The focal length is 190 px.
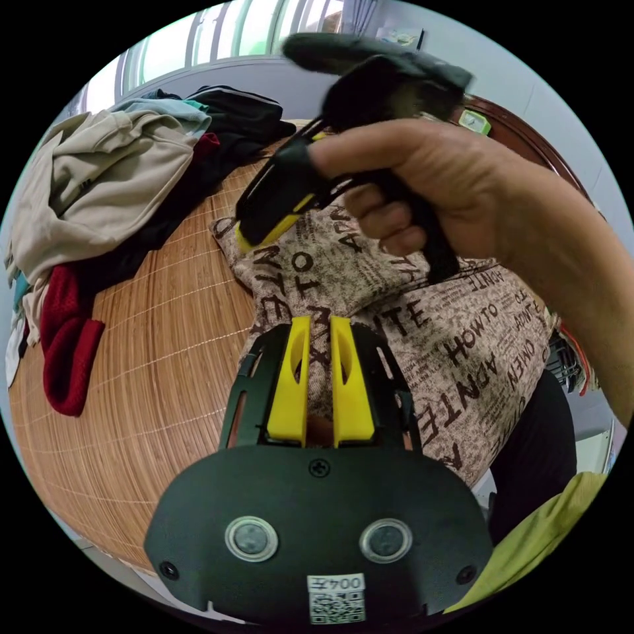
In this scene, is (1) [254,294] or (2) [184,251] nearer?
(1) [254,294]

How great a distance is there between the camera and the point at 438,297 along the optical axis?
1.084ft

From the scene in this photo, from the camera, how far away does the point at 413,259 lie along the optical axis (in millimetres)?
333

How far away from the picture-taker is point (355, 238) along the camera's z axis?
13.02 inches

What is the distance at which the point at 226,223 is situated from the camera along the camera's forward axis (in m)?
0.289

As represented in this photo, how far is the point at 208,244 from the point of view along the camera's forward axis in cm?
32.4

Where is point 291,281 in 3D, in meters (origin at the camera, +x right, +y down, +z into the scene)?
(-0.043, -0.065, 0.285)

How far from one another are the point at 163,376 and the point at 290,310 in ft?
0.701

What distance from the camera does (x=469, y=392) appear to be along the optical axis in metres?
0.246

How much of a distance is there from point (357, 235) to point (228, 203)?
0.346 metres

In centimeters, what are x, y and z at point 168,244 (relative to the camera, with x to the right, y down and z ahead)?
(-33.5, -17.3, 31.4)

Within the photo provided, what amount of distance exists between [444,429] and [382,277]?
0.259 m

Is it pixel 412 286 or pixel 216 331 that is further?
pixel 412 286

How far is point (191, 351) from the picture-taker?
9.10 inches

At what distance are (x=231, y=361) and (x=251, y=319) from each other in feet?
0.222

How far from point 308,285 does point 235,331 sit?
128mm

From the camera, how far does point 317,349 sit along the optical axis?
25.0 centimetres

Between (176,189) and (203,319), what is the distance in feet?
1.183

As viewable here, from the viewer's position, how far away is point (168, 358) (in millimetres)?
219

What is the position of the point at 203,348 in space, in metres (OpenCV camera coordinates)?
(-0.166, 0.037, 0.236)
